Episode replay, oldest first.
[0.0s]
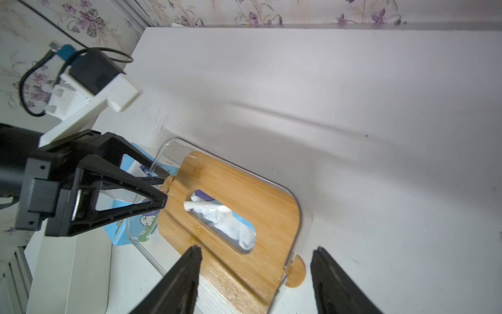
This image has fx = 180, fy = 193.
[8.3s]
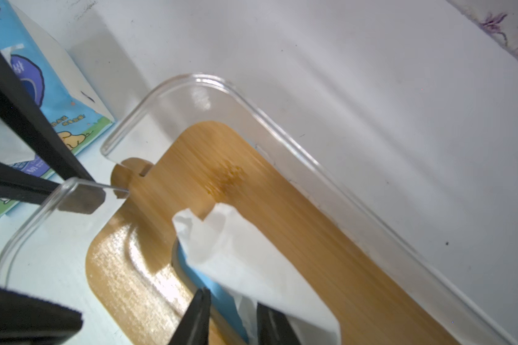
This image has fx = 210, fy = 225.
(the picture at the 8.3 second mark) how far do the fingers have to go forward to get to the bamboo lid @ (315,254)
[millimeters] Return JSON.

{"value_mm": 10}

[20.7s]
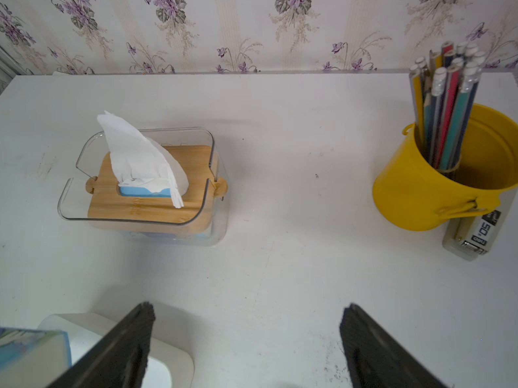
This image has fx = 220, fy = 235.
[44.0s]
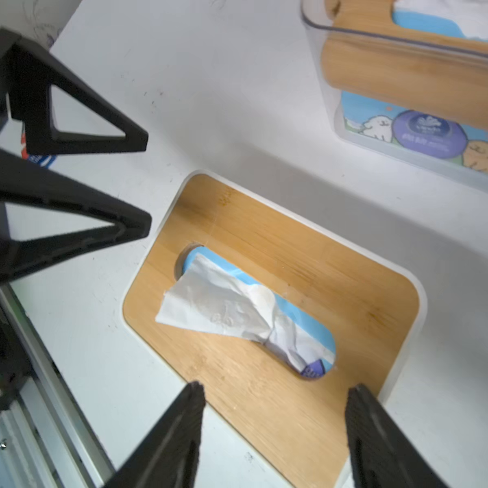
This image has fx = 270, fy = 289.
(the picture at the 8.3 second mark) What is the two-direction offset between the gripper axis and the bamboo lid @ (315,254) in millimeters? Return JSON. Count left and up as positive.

{"left_mm": -40, "up_mm": 17}

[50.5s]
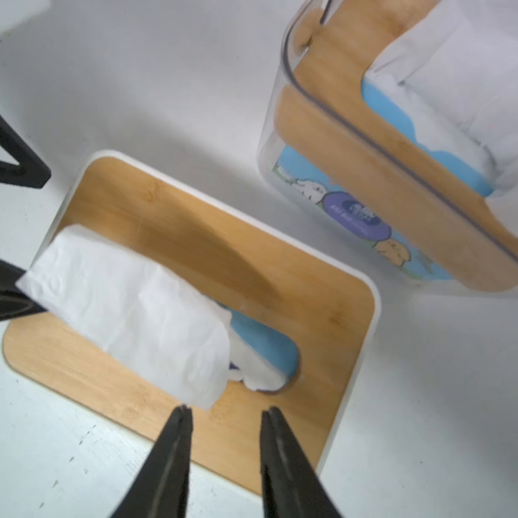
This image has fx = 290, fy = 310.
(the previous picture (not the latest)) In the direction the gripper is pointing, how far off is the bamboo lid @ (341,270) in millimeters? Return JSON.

{"value_mm": 68}

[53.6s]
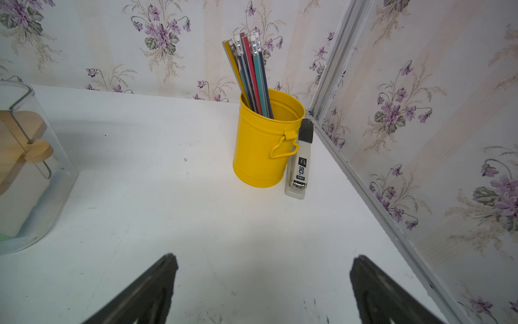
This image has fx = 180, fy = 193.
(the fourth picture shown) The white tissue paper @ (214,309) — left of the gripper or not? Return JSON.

{"value": true}

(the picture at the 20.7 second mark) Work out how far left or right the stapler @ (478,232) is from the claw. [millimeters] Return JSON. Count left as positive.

{"left_mm": -264}

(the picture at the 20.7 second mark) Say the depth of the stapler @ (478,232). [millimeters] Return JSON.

{"value_mm": 249}

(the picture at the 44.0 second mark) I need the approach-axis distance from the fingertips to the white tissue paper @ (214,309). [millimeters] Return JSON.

{"value_mm": 65}

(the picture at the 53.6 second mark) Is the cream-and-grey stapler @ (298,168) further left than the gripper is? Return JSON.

{"value": false}

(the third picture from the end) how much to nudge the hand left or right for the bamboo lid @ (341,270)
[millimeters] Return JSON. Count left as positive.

{"left_mm": -39}

